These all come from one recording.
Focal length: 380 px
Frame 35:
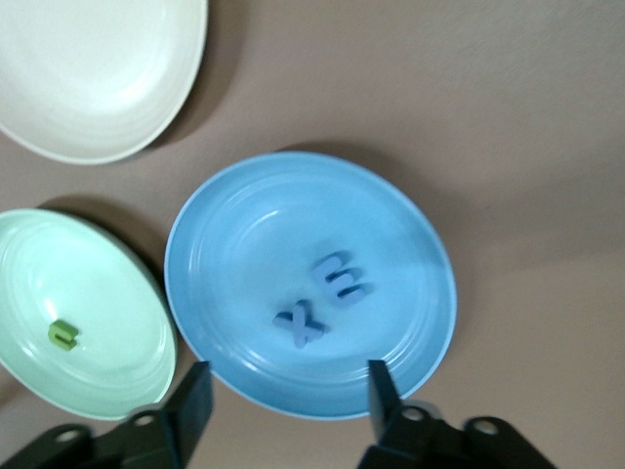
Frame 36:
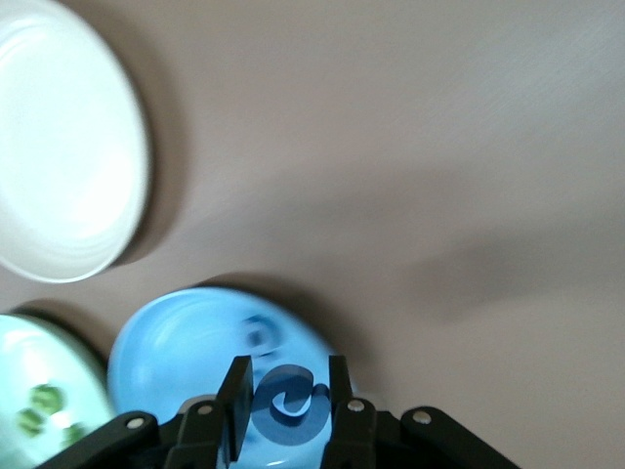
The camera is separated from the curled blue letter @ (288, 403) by 15.4 cm.
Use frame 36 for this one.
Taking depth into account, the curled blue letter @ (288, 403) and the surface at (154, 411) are 20.6 cm apart.
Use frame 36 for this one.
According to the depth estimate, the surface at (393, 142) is 22.1 cm from the camera.
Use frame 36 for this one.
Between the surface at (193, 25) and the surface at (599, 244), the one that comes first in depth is the surface at (599, 244).
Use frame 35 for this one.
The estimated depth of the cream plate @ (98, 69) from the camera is 25.5 cm.
